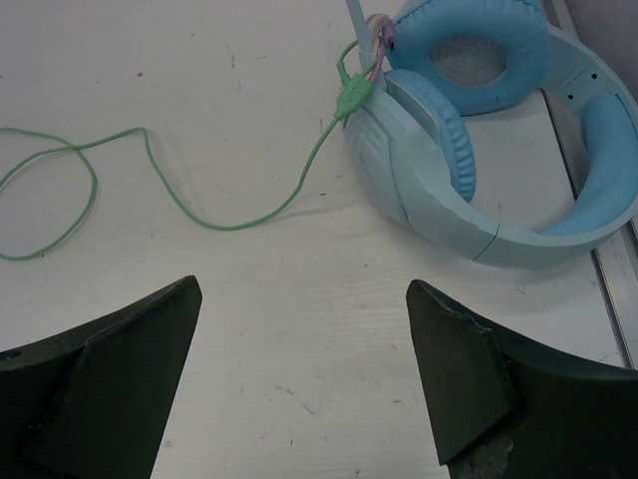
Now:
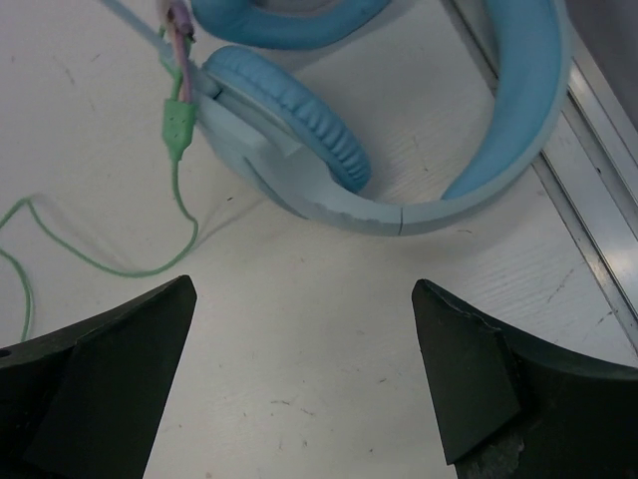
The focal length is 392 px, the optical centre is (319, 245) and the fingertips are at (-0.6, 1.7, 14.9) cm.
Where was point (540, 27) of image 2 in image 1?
[631, 152]
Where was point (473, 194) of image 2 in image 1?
[557, 239]
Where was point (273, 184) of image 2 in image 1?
[401, 169]
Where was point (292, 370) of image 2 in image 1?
[311, 362]
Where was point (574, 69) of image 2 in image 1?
out of view
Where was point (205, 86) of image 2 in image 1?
[381, 83]
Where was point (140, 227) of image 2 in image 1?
[229, 187]
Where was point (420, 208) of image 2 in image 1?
[514, 230]
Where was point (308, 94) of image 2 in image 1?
[458, 116]
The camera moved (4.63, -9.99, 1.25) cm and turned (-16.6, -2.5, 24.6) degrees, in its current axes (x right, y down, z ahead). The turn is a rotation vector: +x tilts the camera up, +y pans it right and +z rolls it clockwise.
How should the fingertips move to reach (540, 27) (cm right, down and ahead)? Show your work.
Same point in image 1: (631, 152)
Lens distortion: small
With the camera's turn undone = (631, 152) rotated by (16.6, 2.5, -24.6) degrees = (611, -147)
Shift in y = -147 - 27 = -174 px
Pixels from centre = -147 - 245 = -392 px
Depth = (focal length * move down - pixels from centre * move ahead) / shift = (392 * (-9.99) - (-392) * 1.25) / (-174) = (-3916.08 - (-490)) / (-174) = -3426.08 / (-174) = 19.7 cm
Right of the camera: about 11.3 cm
Down from the camera: about -11.1 cm
From the fingertips = (right, down, depth) - fingertips = (11.3, -11.1, 19.7) - (-0.6, 1.7, 14.9) = (11.9, -12.8, 4.8) cm
Between the fingers? no
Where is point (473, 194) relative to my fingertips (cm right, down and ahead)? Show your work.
Same point in image 1: (557, 239)
Lens distortion: small
With the camera's turn undone = (557, 239) rotated by (16.6, 2.5, -24.6) degrees = (550, 6)
Shift in y = 6 - 194 = -188 px
Pixels from centre = 6 - 245 = -239 px
Depth = (focal length * move down - pixels from centre * move ahead) / shift = (392 * (-9.99) - (-239) * 1.25) / (-188) = (-3916.08 - (-298.75)) / (-188) = -3617.33 / (-188) = 19.2 cm
Right of the camera = (x - centre x) * depth / focal length = (473 - 319) * 19.2 / 392 = 7.5 cm
Down from the camera = (y - centre y) * depth / focal length = (194 - 245) * 19.2 / 392 = -2.5 cm
From the fingertips = (right, down, depth) - fingertips = (7.5, -2.5, 19.2) - (-0.6, 1.7, 14.9) = (8.1, -4.2, 4.3) cm
Between the fingers? no
